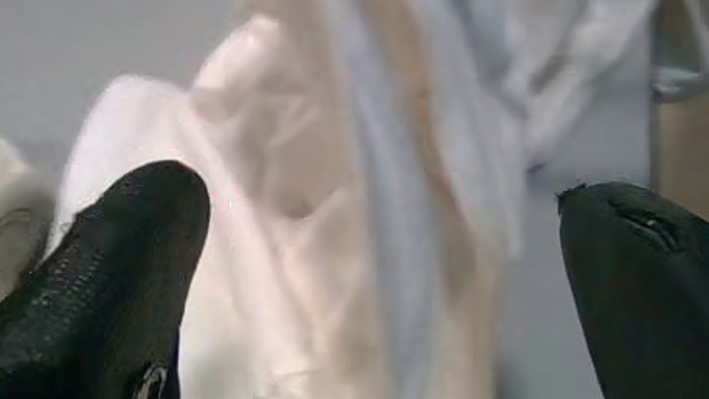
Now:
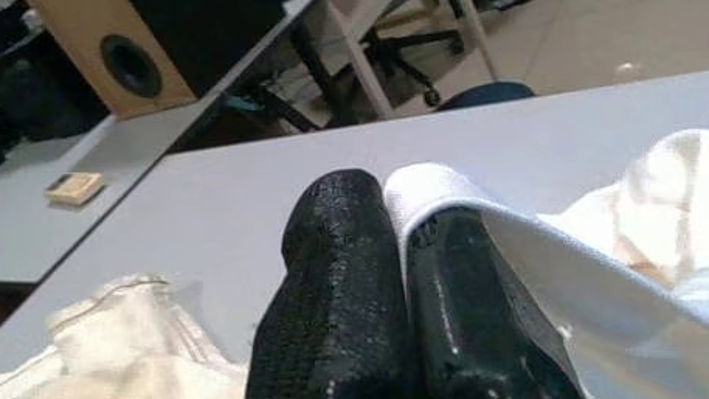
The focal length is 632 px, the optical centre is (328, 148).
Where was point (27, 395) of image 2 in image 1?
out of view
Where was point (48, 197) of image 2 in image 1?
out of view
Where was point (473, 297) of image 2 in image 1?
on the gripper
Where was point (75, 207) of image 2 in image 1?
out of view
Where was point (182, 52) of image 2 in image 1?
out of view
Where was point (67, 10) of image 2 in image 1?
out of view
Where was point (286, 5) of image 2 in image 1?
out of view
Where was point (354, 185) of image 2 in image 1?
on the gripper
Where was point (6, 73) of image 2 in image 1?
out of view
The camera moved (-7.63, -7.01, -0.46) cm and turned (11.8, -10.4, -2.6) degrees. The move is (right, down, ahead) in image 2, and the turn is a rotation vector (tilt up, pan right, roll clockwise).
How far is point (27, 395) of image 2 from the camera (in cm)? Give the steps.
Match in image 1: out of view, so can't triangulate
Depth by eye ≈ 40.5 cm
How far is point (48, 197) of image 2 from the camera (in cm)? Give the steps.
Match in image 1: out of view, so can't triangulate
Depth by eye ≈ 88.1 cm
